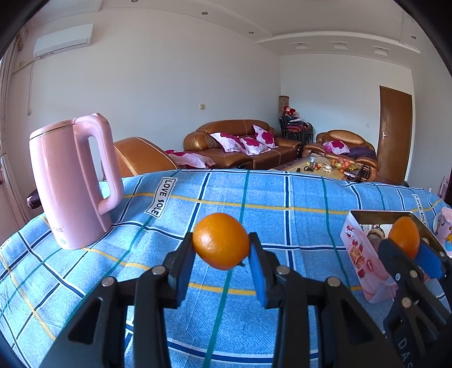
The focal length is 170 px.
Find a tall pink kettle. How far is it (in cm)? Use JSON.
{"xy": [76, 209], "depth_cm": 20.9}
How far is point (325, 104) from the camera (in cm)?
309.6
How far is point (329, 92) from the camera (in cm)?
290.5
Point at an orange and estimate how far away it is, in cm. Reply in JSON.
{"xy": [220, 238], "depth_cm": 10.0}
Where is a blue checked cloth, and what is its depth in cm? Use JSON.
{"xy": [297, 214], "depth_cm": 27.7}
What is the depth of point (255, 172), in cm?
33.9
